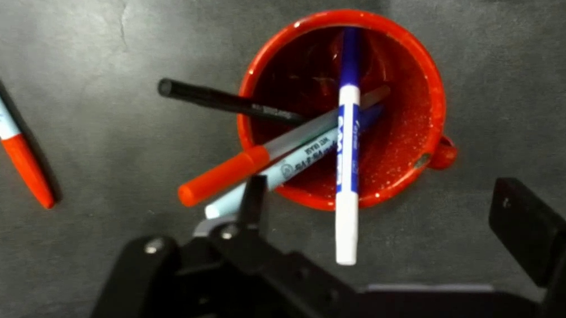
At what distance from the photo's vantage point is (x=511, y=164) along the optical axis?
26.7 cm

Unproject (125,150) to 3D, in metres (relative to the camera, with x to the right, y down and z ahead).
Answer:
(-0.104, -0.006, 0.278)

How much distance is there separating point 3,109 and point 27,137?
0.022 metres

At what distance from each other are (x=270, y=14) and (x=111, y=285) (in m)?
0.188

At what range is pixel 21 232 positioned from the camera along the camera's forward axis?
30.4 cm

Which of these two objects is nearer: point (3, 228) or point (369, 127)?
point (369, 127)

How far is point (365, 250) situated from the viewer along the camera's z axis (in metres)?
0.296

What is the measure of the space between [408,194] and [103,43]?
21.7 cm

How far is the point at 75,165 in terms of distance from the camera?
28.3 cm

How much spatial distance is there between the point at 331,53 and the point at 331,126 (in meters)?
0.062

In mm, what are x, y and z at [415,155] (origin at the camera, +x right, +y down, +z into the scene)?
(62, -2, 187)

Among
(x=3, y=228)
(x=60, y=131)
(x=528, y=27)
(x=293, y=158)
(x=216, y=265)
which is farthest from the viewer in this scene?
(x=3, y=228)

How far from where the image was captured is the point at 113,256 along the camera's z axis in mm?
308

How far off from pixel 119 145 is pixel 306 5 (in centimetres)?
15.0

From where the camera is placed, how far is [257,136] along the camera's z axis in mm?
195

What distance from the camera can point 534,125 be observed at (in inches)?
10.11

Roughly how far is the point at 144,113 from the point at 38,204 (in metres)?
0.104

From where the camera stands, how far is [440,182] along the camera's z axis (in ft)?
0.898

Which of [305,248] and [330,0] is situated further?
[305,248]

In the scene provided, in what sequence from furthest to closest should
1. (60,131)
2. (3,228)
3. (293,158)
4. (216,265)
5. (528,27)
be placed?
1. (3,228)
2. (60,131)
3. (528,27)
4. (293,158)
5. (216,265)

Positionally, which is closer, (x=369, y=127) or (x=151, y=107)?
(x=369, y=127)

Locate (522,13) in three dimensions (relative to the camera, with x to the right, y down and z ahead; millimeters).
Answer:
(141, -86, 232)

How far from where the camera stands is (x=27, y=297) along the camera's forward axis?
32.4 centimetres
